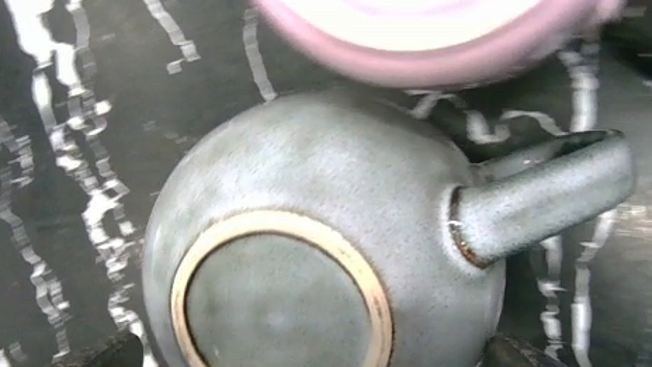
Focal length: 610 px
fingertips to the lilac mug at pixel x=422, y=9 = 3.1 inches
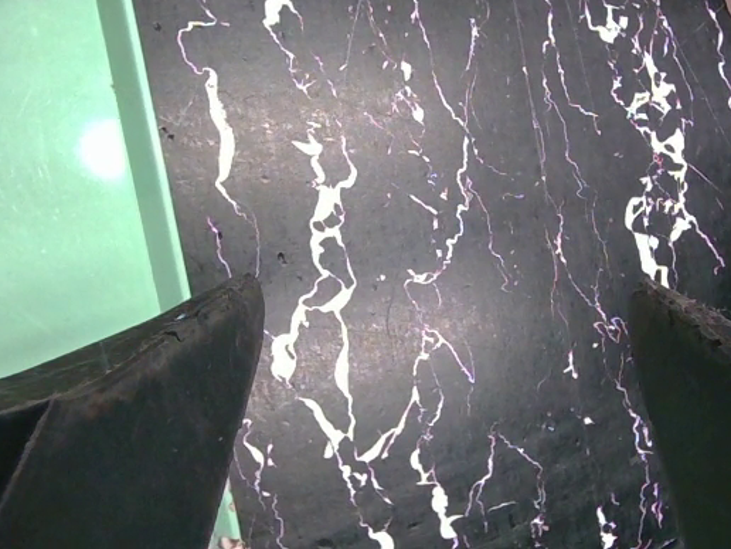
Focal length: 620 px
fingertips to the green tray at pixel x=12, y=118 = 7.3 inches
